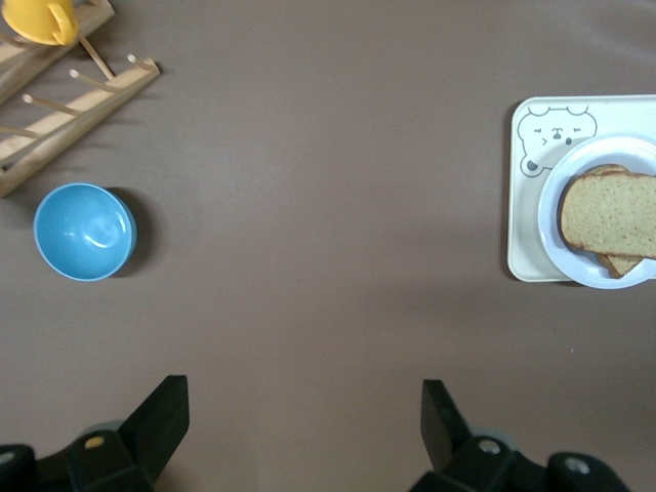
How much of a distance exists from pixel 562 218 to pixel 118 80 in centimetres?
63.8

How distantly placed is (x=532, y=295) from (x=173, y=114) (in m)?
0.60

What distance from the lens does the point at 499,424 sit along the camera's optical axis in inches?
24.78

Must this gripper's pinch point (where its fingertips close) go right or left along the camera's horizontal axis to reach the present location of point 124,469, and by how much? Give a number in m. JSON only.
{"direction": "left", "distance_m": 0.037}

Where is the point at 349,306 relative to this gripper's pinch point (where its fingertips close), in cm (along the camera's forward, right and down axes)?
(44.3, 3.7, 2.4)

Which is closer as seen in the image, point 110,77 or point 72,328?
point 110,77

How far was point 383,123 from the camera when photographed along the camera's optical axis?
575 mm

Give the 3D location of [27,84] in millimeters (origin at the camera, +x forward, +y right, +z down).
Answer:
(568, -438, -239)

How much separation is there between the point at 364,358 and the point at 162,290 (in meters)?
0.33

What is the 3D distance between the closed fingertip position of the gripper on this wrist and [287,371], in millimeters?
476

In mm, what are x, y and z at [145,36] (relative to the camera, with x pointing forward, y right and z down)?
(559, -264, -304)

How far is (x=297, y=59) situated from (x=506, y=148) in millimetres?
329

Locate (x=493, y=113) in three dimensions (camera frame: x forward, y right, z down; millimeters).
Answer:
(574, 236, -199)

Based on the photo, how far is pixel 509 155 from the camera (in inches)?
22.91

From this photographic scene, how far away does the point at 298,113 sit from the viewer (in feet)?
1.88

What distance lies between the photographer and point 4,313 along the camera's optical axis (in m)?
0.61

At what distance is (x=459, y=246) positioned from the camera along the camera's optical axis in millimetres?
597

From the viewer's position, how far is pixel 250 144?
1.895 ft

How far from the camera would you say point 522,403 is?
62.5cm

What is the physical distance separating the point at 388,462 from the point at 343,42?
0.65 m

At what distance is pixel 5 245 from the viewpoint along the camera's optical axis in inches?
23.42

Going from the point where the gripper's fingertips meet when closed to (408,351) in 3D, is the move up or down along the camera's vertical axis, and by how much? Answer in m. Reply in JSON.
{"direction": "down", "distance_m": 0.094}

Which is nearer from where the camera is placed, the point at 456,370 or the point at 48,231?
the point at 48,231

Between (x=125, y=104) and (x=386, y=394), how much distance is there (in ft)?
1.92
